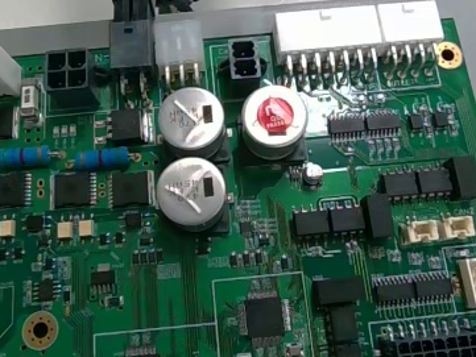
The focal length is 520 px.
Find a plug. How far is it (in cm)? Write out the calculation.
Pixel: (129, 44)
Edge pixels: (110, 46), (153, 43)
Apparent size = √((153 − 110)² + (46 − 43)²) = 43 px
Actual size ≈ 1.2 cm
Depth = focal length × actual size / apparent size = 520 × 1.2 / 43 = 14.5 cm
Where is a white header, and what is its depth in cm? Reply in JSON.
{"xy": [181, 44], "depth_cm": 15.2}
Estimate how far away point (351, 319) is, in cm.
13.3
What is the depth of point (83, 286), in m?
0.140
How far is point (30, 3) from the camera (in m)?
0.344
